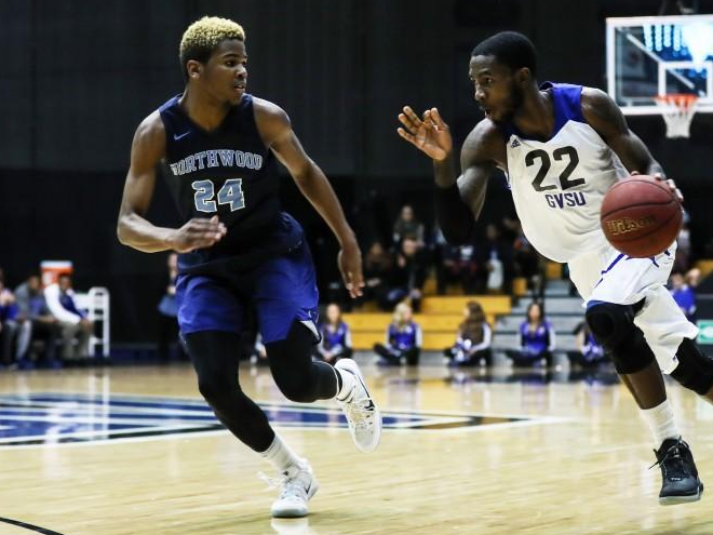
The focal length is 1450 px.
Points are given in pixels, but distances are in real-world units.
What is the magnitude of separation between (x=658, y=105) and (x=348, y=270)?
12.8 metres

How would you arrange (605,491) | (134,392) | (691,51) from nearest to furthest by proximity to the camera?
(605,491)
(134,392)
(691,51)

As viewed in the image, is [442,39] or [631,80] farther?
[442,39]

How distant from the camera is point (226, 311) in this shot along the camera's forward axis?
550 cm

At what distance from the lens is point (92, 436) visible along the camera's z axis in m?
9.39

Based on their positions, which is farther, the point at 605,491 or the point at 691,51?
the point at 691,51

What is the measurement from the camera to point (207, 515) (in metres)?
5.62

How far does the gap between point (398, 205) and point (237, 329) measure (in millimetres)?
19242

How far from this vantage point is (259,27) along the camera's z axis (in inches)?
945

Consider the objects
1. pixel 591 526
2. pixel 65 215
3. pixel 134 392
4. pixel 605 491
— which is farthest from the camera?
pixel 65 215

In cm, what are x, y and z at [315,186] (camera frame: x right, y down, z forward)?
(-16, -32, 565)

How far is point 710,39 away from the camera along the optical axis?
17417mm

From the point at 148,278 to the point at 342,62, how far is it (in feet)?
15.9

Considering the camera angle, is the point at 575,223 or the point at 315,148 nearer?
the point at 575,223

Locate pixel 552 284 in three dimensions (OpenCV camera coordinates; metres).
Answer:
(3.02, 0.27, 22.21)

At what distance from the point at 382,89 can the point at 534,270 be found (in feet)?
15.1

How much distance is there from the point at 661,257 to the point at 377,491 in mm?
1692

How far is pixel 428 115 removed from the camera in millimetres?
5212

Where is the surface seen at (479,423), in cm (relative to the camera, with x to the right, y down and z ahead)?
(87, 110, 1021)

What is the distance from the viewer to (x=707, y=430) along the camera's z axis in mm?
9143

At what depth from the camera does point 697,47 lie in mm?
17484

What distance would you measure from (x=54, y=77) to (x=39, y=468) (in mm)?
17452

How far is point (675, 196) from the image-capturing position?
507 cm
